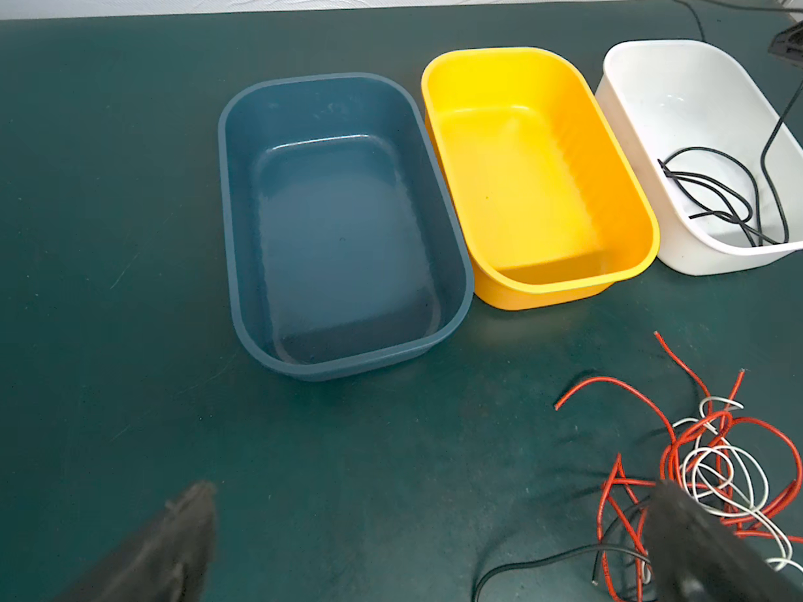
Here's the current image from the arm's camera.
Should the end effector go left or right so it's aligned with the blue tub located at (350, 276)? Left.
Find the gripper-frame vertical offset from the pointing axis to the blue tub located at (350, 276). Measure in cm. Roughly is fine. Down by 9 cm.
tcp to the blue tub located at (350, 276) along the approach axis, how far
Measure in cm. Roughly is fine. Roughly 26 cm.
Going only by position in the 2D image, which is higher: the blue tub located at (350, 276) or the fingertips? The blue tub located at (350, 276).
